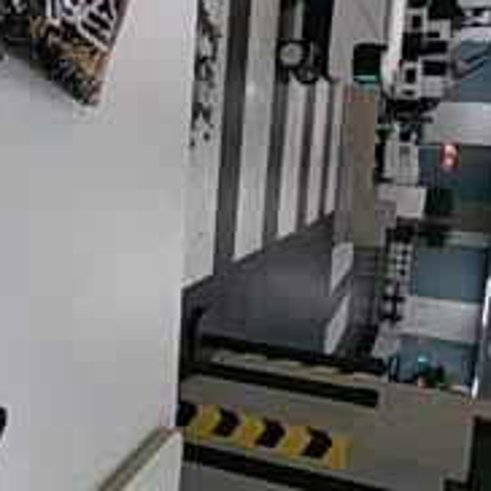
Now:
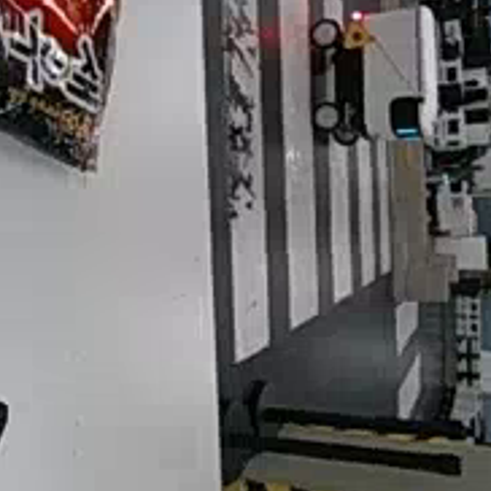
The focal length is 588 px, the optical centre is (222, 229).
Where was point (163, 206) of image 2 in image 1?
[149, 149]
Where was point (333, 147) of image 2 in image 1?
[293, 85]
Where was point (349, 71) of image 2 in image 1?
[318, 10]
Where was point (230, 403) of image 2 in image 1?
hidden
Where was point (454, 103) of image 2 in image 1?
[415, 53]
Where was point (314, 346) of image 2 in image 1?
[254, 279]
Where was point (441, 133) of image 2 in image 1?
[398, 81]
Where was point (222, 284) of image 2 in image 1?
hidden
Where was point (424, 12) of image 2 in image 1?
out of view
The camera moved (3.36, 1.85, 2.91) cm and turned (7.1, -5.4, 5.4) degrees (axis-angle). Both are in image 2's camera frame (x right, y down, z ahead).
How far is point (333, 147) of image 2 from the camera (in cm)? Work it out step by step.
Match in image 1: (293, 85)
Lens distortion: small
Corrected for the turn = (293, 85) rotated by (-7.1, 5.4, -5.4) degrees = (337, 150)
Parallax in x = 337 - 333 = 4 px, too small to triangulate
Depth by eye ≈ 410.3 cm
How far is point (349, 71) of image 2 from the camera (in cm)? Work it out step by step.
Match in image 1: (318, 10)
Lens distortion: small
Corrected for the turn = (318, 10) rotated by (-7.1, 5.4, -5.4) degrees = (354, 76)
Parallax in x = 354 - 349 = 5 px, too small to triangulate
Depth by eye ≈ 349.6 cm
